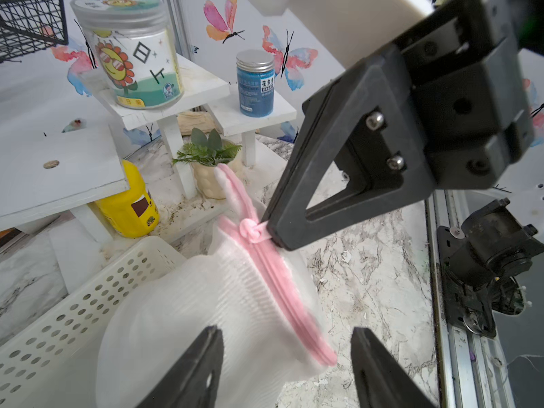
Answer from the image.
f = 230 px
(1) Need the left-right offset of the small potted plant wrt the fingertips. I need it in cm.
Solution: 15.7 cm to the left.
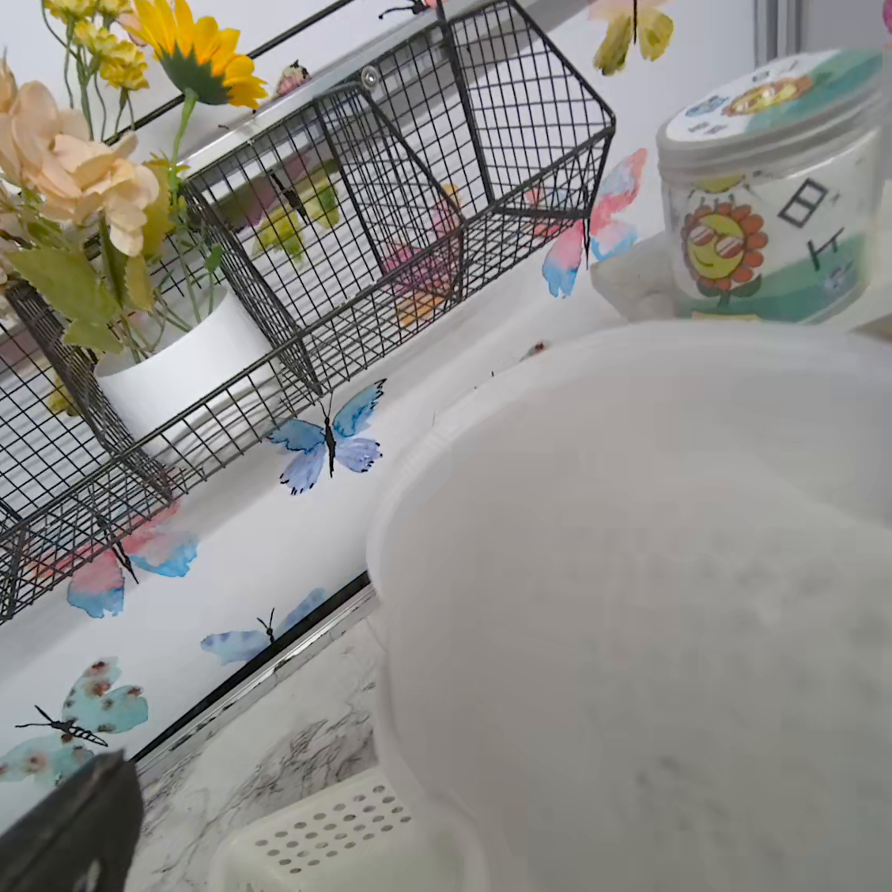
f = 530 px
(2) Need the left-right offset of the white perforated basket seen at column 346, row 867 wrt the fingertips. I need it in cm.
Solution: 2.6 cm to the left.
